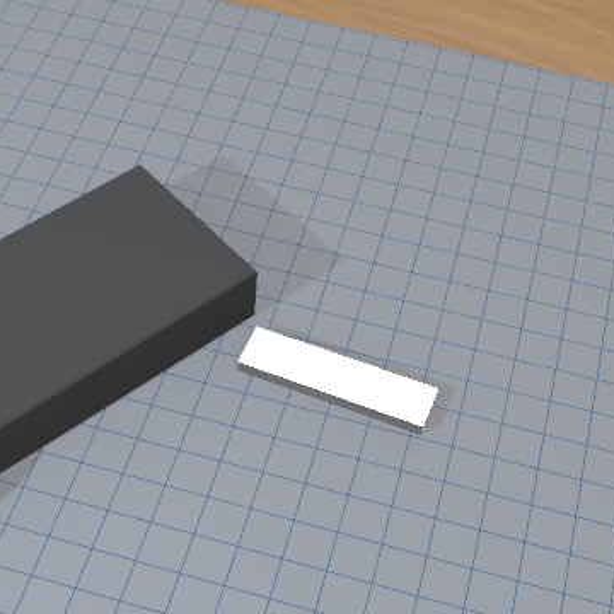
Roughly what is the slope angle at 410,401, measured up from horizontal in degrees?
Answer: 0 degrees
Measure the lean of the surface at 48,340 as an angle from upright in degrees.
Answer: 90 degrees
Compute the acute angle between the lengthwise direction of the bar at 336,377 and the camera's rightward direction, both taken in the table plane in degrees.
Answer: 21 degrees
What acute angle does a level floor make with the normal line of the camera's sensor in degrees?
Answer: 50 degrees
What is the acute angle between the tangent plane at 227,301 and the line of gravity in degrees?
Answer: 1 degree
